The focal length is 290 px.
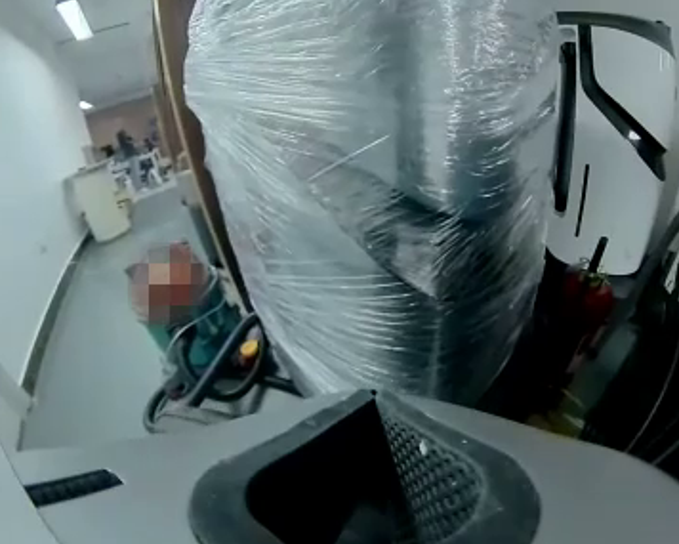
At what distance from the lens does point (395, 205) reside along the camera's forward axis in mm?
298

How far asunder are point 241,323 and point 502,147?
0.776m

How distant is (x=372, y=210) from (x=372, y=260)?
0.060 metres

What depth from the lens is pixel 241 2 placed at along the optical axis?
275mm

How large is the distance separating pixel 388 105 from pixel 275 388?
3.020 ft

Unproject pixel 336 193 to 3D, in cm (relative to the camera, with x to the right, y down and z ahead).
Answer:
(-0.4, -9.0, 32.3)

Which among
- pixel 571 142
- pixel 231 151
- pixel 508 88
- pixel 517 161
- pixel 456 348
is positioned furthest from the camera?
pixel 571 142

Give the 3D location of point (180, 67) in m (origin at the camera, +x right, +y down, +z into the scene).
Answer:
(-0.535, -0.651, 0.757)

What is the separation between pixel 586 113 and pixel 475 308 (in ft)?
2.471

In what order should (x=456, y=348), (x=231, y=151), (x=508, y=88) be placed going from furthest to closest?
(x=231, y=151) → (x=456, y=348) → (x=508, y=88)

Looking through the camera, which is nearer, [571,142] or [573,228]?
[571,142]

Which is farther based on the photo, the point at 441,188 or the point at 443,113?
the point at 441,188

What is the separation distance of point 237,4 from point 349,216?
12.67 inches

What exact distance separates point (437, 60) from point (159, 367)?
1.399m

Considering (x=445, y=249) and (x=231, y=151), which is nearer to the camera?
(x=445, y=249)

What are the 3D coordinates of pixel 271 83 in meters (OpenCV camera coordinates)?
(-0.087, -0.228, 0.308)

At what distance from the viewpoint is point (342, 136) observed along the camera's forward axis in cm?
28.8

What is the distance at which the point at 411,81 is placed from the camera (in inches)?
9.17

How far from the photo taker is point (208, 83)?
1.322 ft

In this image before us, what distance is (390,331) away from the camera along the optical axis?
1.235 ft

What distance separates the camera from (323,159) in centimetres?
31.3

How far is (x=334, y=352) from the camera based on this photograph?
0.483m

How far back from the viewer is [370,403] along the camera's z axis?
9.8 cm
